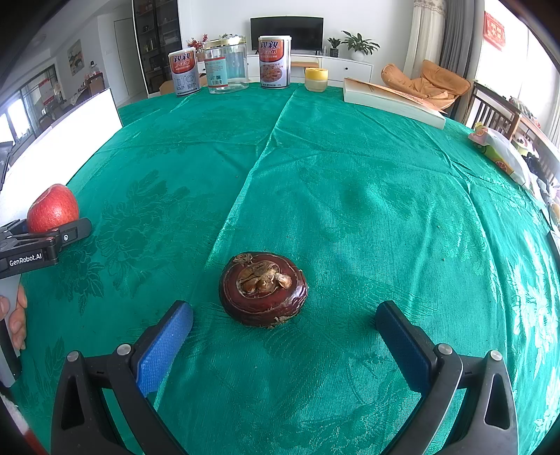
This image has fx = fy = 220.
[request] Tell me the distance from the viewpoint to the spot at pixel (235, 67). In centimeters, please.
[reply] 32.0 cm
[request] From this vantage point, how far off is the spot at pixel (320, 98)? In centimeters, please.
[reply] 32.3 cm
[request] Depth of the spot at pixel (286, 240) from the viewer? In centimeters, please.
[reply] 14.0 cm
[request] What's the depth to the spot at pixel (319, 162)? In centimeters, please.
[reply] 19.3 cm
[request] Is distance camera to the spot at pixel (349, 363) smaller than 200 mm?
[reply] Yes
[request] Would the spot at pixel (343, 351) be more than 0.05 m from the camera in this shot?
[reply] Yes
